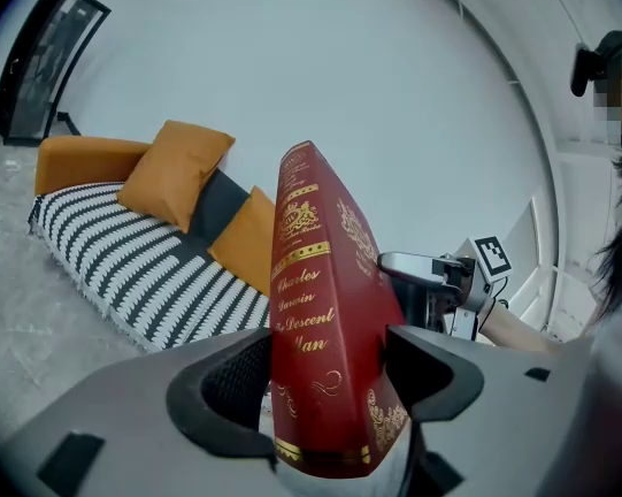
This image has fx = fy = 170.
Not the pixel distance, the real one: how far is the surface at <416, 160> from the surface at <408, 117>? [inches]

roughly 9.8in

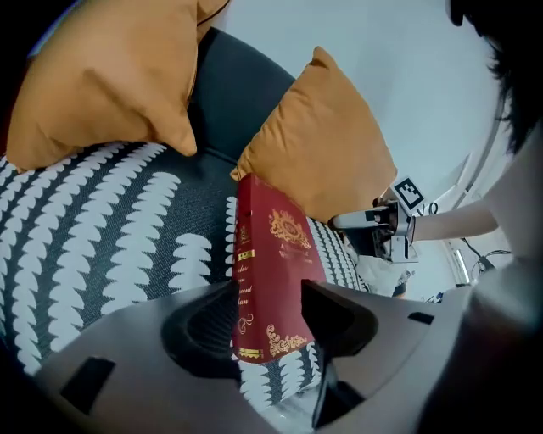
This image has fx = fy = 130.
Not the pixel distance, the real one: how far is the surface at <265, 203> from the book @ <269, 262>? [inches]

roughly 4.1in

